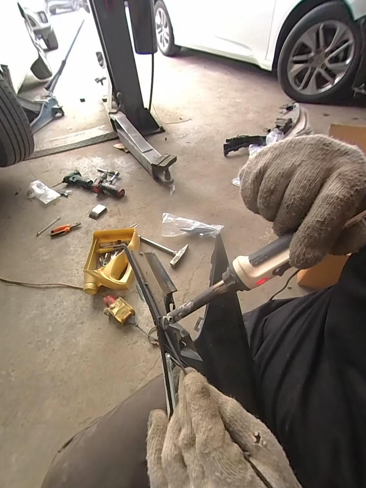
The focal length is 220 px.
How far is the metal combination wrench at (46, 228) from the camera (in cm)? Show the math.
Edges: (36, 235), (60, 217)
Real size parallel to the image plane: about 16.7 cm
Size in the image = sqrt((60 - 36)^2 + (235 - 217)^2) = 30 px
Depth = focal length * real size / size in the image = 220 * 16.7 / 30 = 122.5 cm
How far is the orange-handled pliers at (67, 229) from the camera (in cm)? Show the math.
Edges: (49, 234), (81, 224)
Real size parallel to the image plane: about 17.4 cm
Size in the image = sqrt((81 - 49)^2 + (234 - 224)^2) = 34 px
Depth = focal length * real size / size in the image = 220 * 17.4 / 34 = 112.6 cm
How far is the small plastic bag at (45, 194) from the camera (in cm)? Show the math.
Edges: (30, 183), (56, 199)
Real size parallel to the image plane: about 18.8 cm
Size in the image = sqrt((56 - 30)^2 + (199 - 183)^2) = 31 px
Depth = focal length * real size / size in the image = 220 * 18.8 / 31 = 133.4 cm
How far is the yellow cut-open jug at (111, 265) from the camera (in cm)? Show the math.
Edges: (115, 229), (115, 290)
Real size parallel to the image plane: about 26.8 cm
Size in the image = 290 - 229 = 61 px
Depth = focal length * real size / size in the image = 220 * 26.8 / 61 = 96.7 cm
